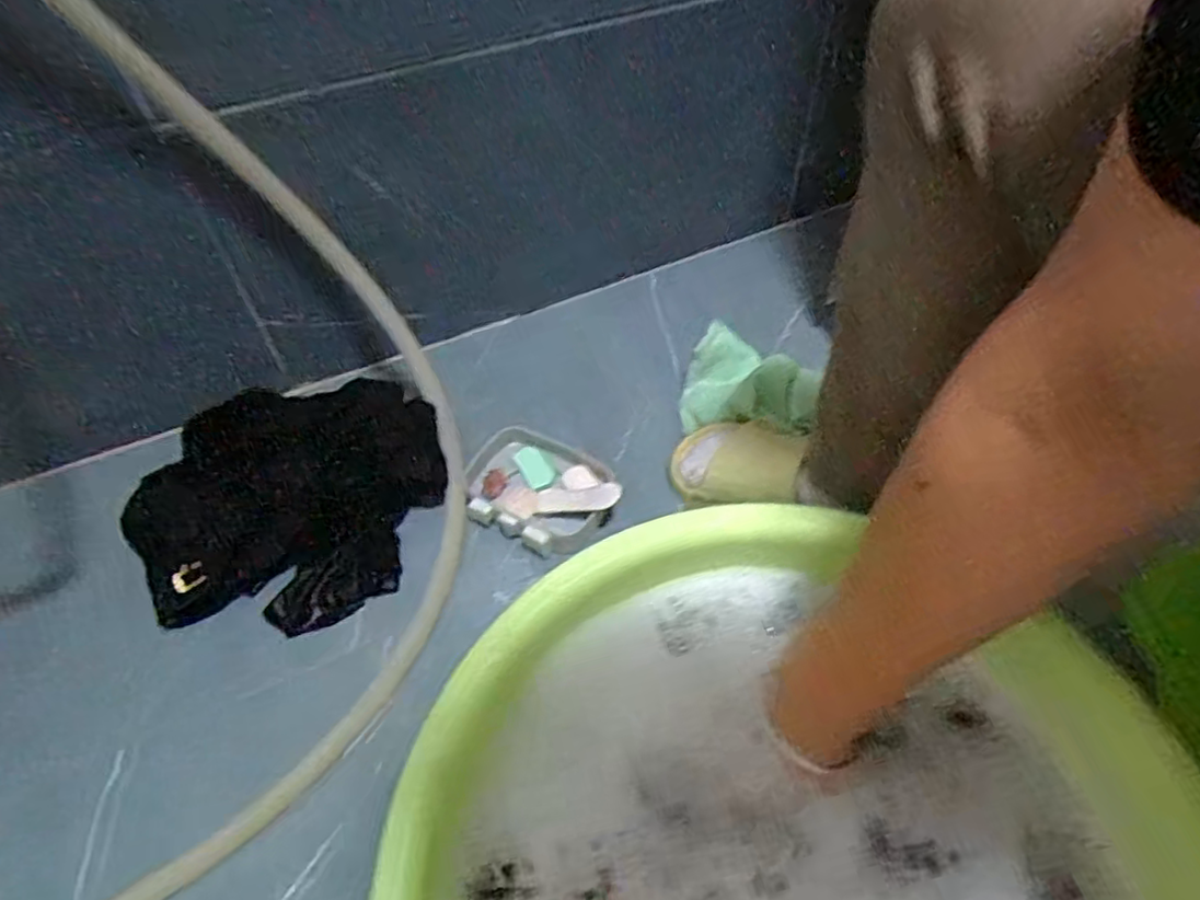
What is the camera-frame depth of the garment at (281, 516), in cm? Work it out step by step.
Edges: (125, 504), (442, 502)
Real span parallel to the image plane: about 27.3 cm
Apparent span = sqrt((442 - 125)^2 + (504 - 502)^2) = 317 px
Focal length: about 720 px
Depth = focal length * real span / apparent span = 720 * 27.3 / 317 = 62.0 cm
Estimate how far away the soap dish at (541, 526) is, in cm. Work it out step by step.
Edges: (473, 457), (605, 526)
Real span parallel to the image plane: about 13.3 cm
Apparent span = sqrt((605 - 473)^2 + (526 - 457)^2) = 149 px
Depth = focal length * real span / apparent span = 720 * 13.3 / 149 = 64.3 cm
